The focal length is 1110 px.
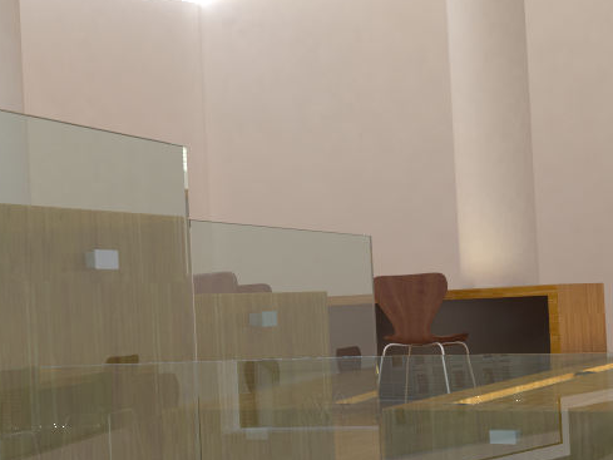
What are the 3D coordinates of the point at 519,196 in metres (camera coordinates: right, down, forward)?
(1.16, -0.18, 6.20)

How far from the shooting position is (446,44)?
27.0 feet

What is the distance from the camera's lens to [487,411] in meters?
3.26

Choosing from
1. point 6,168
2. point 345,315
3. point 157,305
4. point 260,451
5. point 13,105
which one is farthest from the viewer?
point 13,105

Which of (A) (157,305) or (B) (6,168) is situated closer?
(B) (6,168)

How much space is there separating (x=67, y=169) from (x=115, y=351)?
1.26ft

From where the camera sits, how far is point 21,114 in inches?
79.7

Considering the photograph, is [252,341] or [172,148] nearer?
[172,148]

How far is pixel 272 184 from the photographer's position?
352 inches

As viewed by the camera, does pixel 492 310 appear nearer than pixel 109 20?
Yes

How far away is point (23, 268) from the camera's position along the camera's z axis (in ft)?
6.53

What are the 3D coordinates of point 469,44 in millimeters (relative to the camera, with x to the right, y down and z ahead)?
(891, -1017, 6278)

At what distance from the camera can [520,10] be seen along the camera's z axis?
20.8ft

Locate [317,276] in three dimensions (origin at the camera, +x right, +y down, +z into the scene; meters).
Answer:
(0.03, 0.13, 3.14)

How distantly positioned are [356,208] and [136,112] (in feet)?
6.03

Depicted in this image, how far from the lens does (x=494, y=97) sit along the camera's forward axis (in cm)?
622

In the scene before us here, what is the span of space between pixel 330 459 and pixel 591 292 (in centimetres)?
286

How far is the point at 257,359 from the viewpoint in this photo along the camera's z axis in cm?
278

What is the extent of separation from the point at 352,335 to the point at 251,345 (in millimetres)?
640

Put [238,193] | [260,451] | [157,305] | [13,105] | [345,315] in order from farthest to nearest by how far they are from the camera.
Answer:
[238,193], [13,105], [345,315], [260,451], [157,305]

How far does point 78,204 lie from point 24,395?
40 cm

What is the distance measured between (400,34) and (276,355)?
5.88m

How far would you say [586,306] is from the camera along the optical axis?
218 inches
